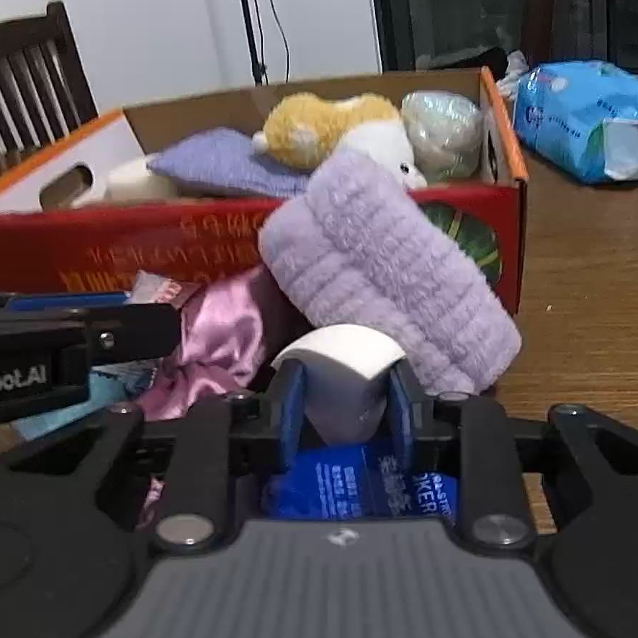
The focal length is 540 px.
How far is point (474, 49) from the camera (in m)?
1.863
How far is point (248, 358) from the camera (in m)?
0.180
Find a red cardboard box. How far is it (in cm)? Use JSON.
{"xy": [4, 242], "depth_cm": 26.0}
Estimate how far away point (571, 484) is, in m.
0.069
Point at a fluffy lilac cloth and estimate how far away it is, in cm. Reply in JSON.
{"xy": [387, 274], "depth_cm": 17.0}
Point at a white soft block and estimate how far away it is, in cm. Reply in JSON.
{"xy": [344, 368], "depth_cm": 13.2}
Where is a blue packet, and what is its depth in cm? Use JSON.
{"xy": [366, 490], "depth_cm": 14.0}
